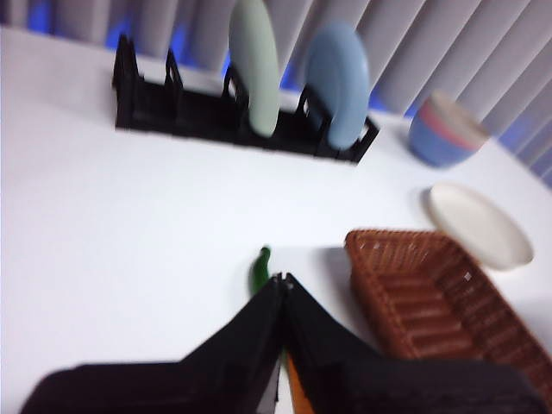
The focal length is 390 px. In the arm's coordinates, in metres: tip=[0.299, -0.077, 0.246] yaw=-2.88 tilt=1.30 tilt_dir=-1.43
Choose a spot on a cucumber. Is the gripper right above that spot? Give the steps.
Cucumber: pixel (260, 268)
Going straight down, the gripper lands: below the picture
Offset right in the picture ≈ 0.055 m
Offset up in the picture ≈ 0.207 m
Picture right, in the arm's axes = (cos(yaw), sin(yaw)) = (cos(-2.88), sin(-2.88)) = (-0.966, -0.259)
Picture up, in the arm's axes = (-sin(yaw), cos(yaw)) = (0.259, -0.966)
Move = offset right × picture right + offset up × picture up = 0.055 × (-0.966, -0.259) + 0.207 × (0.259, -0.966) = (0.000, -0.214) m
Goal = tip + move = (0.299, -0.077) + (0.000, -0.214) = (0.299, -0.291) m
Distance to move = √(0.000² + (-0.214)²) = 0.214 m
Lined up (within 0.02 m)? 0.214 ≥ 0.02, so no
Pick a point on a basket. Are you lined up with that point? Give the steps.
Basket: pixel (440, 302)
Going straight down, the gripper lands: below the picture
Offset right in the picture ≈ 0.292 m
Offset up in the picture ≈ 0.230 m
Picture right, in the arm's axes = (cos(yaw), sin(yaw)) = (cos(-2.88), sin(-2.88)) = (-0.966, -0.259)
Picture up, in the arm's axes = (-sin(yaw), cos(yaw)) = (0.259, -0.966)
Move = offset right × picture right + offset up × picture up = 0.292 × (-0.966, -0.259) + 0.230 × (0.259, -0.966) = (-0.223, -0.298) m
Goal = tip + move = (0.299, -0.077) + (-0.223, -0.298) = (0.076, -0.375) m
Distance to move = √((-0.223)² + (-0.298)²) = 0.372 m
Lined up (within 0.02 m)? 0.372 ≥ 0.02, so no
